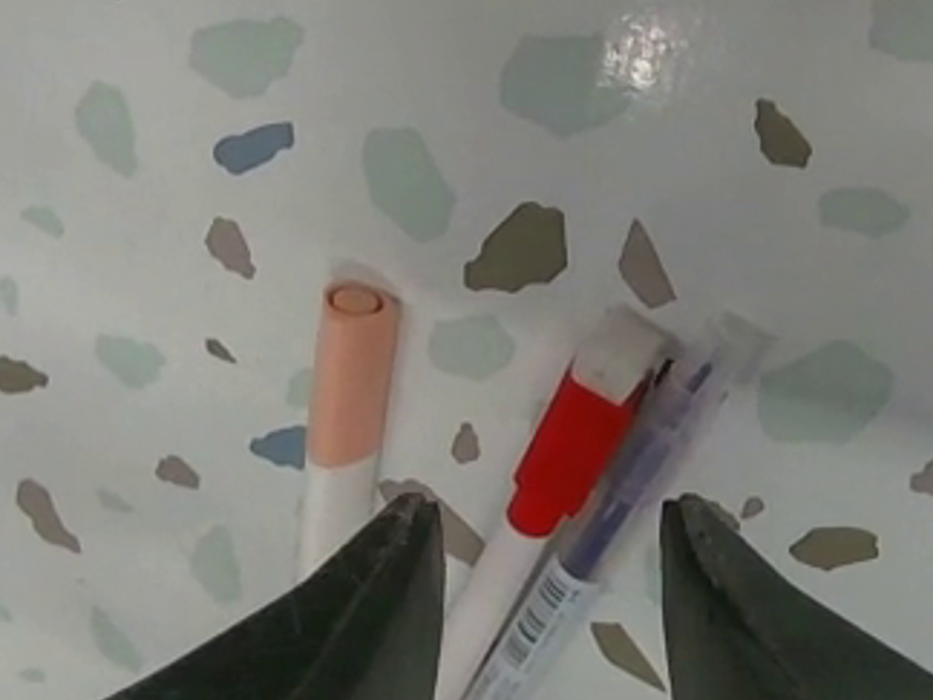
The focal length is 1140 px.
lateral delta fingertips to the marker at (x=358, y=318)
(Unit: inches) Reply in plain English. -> The lateral shift required before the jaws line up with the marker at (x=358, y=318) is 1.2 inches to the left.
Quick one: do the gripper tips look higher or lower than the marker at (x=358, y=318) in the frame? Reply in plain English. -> The gripper tips are lower in the frame.
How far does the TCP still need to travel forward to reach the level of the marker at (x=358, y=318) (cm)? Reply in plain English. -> The forward distance from the fingertips along the tool axis to the marker at (x=358, y=318) is 3.9 centimetres.
